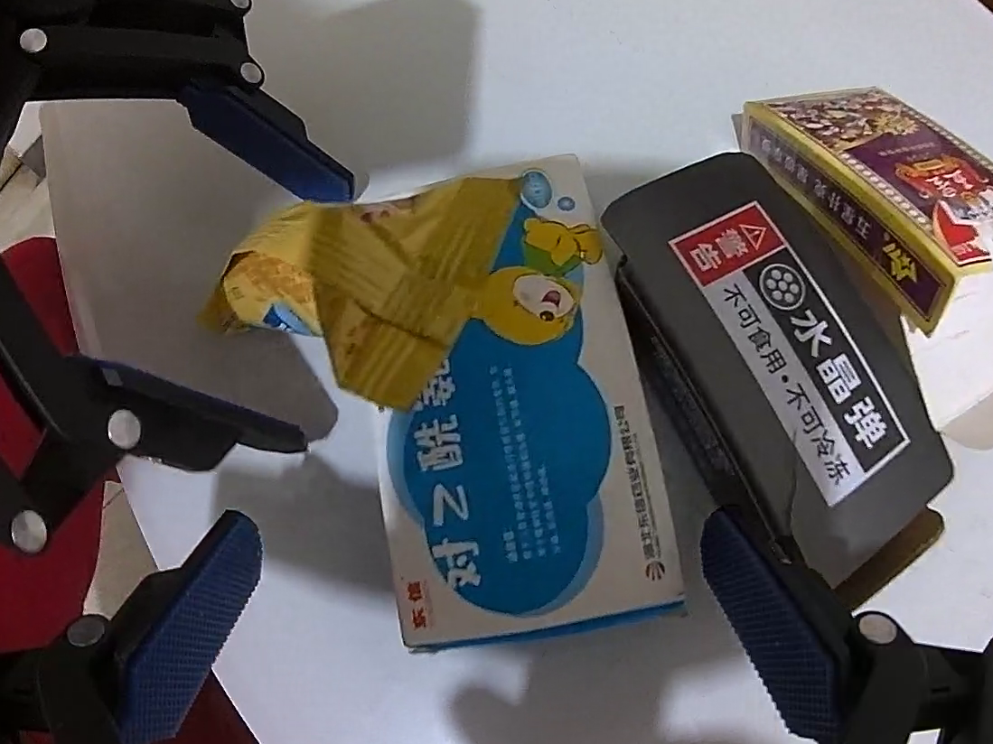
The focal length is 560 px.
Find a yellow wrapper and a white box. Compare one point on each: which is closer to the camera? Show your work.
Yellow wrapper: at (386, 280), depth ≈ 8.1 cm
White box: at (521, 484), depth ≈ 11.4 cm
Depths: 8.1 < 11.4
Closer to the camera: yellow wrapper
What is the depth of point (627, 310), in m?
0.13
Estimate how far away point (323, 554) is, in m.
0.14
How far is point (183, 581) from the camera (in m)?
0.08
